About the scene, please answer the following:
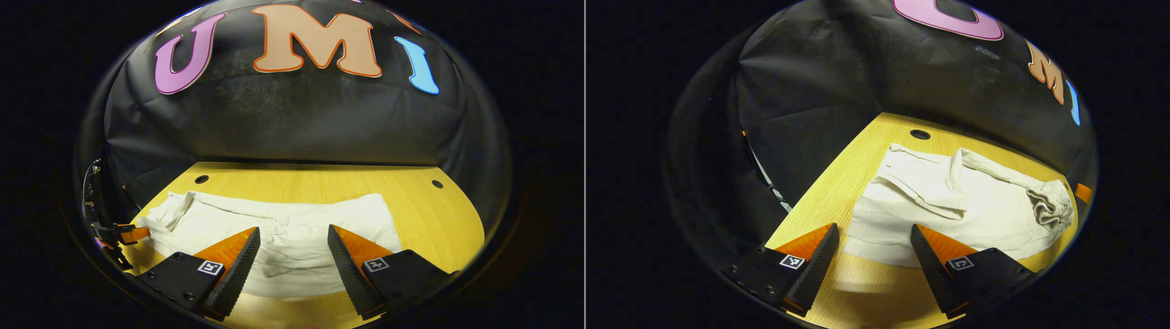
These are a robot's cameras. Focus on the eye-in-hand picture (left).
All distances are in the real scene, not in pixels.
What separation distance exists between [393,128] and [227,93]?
51.4 centimetres

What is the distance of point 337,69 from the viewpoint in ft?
0.961

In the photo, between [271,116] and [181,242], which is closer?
[181,242]

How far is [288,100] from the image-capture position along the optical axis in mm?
358

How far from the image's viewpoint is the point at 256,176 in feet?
1.512

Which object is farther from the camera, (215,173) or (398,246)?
(215,173)

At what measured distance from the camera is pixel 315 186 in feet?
1.345

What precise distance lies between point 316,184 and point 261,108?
0.294 meters

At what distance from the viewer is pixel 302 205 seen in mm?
327

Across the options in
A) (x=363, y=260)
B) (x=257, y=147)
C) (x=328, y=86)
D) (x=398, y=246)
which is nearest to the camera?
(x=363, y=260)

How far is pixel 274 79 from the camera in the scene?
316mm

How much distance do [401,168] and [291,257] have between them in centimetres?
52.4

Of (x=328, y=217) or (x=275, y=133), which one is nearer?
(x=328, y=217)

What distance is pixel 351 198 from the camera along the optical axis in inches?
14.03

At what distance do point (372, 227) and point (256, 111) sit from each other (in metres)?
0.423

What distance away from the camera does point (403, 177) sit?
404 millimetres

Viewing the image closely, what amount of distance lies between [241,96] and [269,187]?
304mm

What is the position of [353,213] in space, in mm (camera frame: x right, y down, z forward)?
(118, 98, 255)

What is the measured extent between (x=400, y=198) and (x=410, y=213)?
6.5 cm

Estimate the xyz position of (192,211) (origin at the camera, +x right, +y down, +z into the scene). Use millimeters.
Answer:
(-255, 125, 295)

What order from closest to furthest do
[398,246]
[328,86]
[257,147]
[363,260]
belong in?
[363,260]
[398,246]
[328,86]
[257,147]

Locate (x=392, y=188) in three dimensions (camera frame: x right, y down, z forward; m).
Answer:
(0.304, 0.069, 0.369)

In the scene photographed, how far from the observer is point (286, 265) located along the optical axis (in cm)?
17.2
